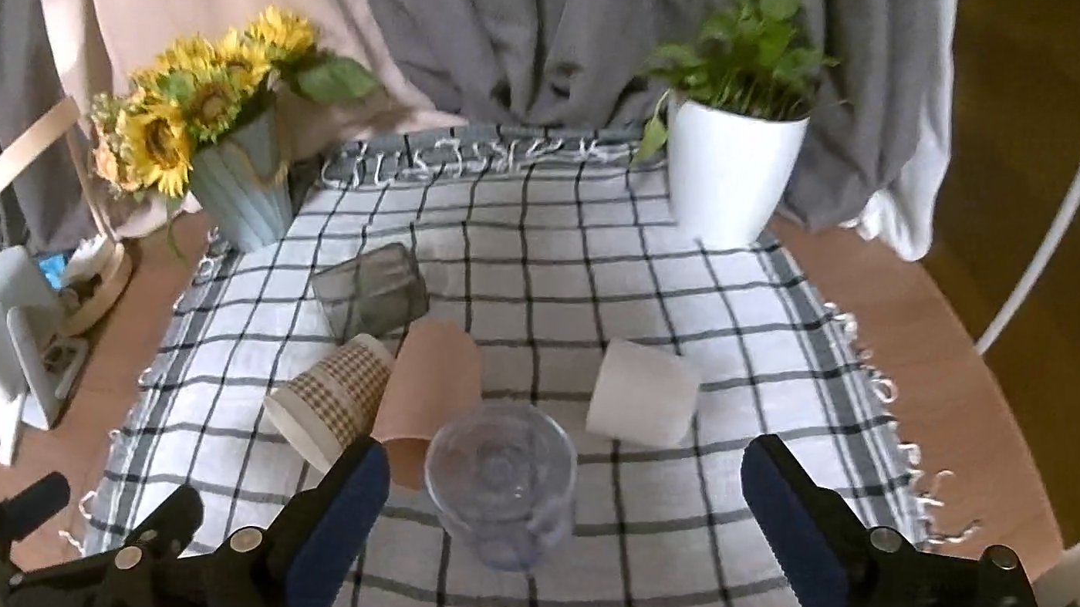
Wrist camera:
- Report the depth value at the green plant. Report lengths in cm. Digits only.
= 32.1
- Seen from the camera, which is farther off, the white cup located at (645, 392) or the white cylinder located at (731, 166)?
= white cylinder
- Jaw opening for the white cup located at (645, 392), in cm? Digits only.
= 6.6
